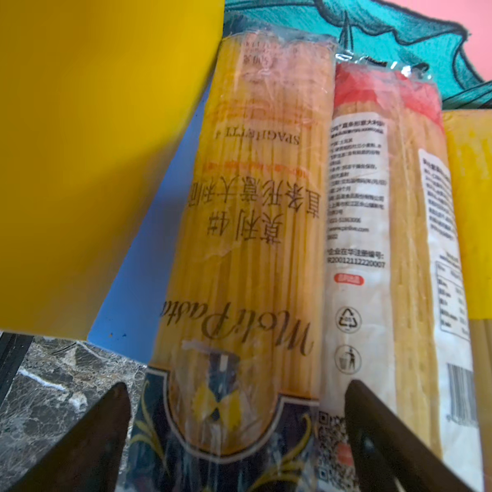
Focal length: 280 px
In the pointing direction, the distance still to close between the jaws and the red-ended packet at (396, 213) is 6.3 centimeters.
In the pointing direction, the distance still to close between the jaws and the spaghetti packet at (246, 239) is 4.3 centimeters.
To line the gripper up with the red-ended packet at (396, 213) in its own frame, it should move 7.8 centimeters right and 3.8 centimeters up.
